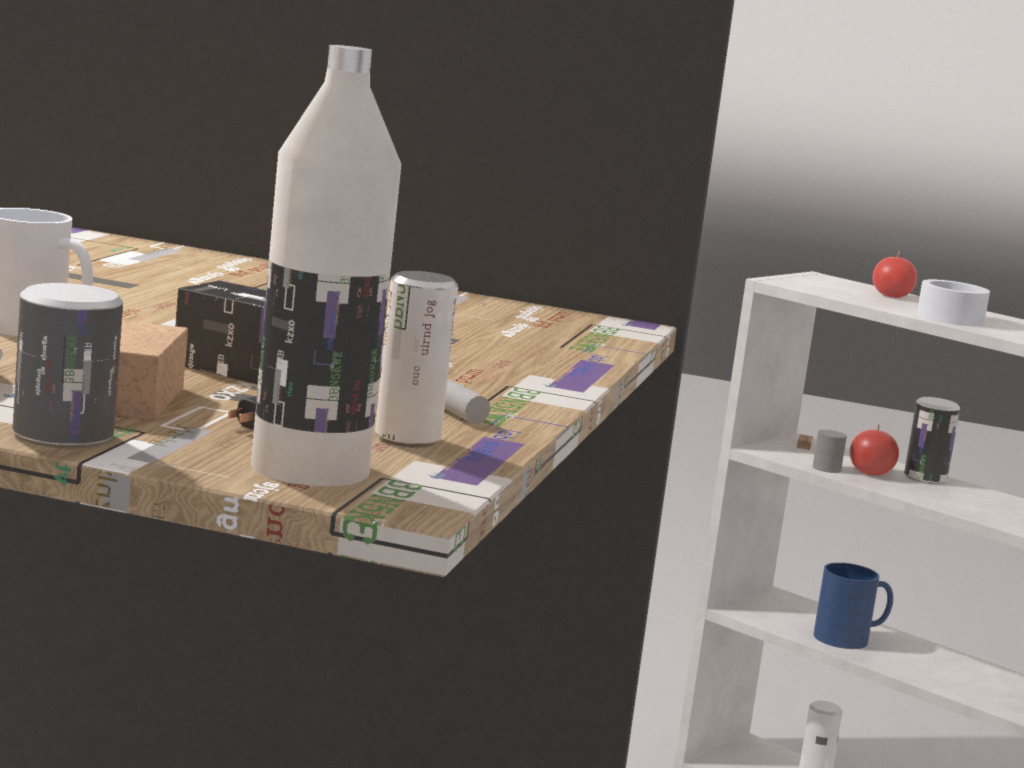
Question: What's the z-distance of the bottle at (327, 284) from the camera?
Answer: About 1.31 m.

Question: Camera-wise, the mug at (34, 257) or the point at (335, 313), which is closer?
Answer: The point at (335, 313).

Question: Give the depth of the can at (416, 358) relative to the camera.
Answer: About 1.45 m.

